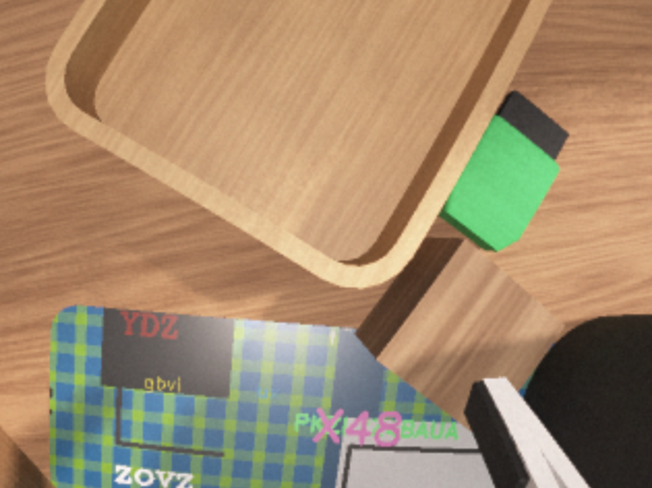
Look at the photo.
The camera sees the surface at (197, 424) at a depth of 0.16 m.
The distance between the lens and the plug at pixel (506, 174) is 0.15 m.
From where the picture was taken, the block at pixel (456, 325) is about 0.13 m away.
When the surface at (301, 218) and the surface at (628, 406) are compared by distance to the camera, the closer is the surface at (628, 406).
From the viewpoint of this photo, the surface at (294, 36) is 0.15 m away.
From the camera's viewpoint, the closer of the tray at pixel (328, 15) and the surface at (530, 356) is the surface at (530, 356).
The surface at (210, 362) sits 0.16 m from the camera.
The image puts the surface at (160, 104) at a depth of 0.15 m.
